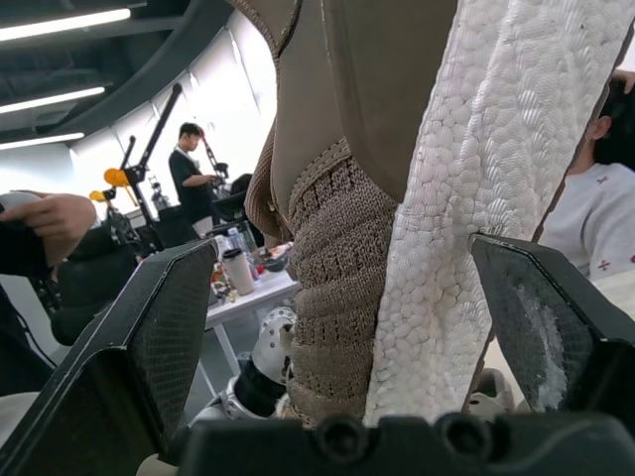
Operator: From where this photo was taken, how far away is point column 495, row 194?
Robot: around 3.8 inches
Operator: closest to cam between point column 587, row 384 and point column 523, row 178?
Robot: point column 587, row 384
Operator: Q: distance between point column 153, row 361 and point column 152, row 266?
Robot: around 0.8 inches
